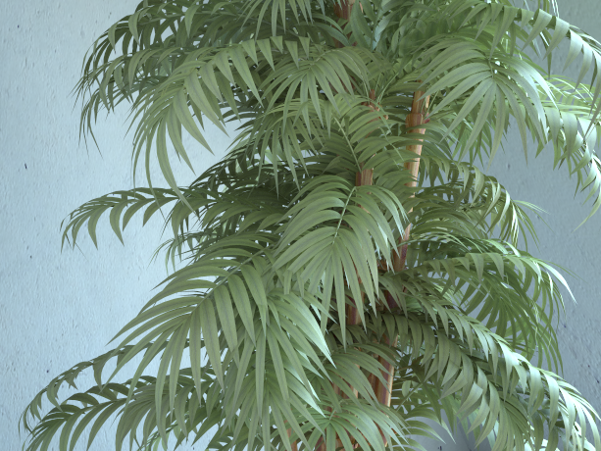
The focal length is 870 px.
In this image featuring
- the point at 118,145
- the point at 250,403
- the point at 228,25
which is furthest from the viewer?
the point at 118,145

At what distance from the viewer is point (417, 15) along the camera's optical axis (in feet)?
4.04

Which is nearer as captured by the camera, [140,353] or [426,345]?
[426,345]

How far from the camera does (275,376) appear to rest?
1.00 metres

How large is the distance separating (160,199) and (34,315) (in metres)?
1.11

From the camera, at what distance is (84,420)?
124 centimetres

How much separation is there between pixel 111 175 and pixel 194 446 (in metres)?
0.83

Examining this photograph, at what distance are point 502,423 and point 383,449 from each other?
0.20 meters

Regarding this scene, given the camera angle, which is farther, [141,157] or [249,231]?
[141,157]

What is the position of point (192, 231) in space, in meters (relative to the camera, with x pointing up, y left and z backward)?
(-0.02, 0.31, -2.46)

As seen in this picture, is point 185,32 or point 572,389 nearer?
point 572,389

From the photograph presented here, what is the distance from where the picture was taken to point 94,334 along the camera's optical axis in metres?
2.27

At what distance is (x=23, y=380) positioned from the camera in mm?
2143

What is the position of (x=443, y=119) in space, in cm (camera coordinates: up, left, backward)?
(18, -24, -150)

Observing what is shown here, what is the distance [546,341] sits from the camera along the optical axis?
1526 mm

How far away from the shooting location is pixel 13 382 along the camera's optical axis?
6.97 ft

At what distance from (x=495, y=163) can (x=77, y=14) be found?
1.18m

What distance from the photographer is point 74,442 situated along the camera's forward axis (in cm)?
121

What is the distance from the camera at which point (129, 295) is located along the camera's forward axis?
2.33m

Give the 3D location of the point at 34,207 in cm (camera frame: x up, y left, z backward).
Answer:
(4, 66, -213)

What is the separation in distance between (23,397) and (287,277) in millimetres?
1328

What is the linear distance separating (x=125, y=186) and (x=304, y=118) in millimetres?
1321

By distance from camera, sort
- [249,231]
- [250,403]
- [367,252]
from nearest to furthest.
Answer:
[250,403] < [367,252] < [249,231]
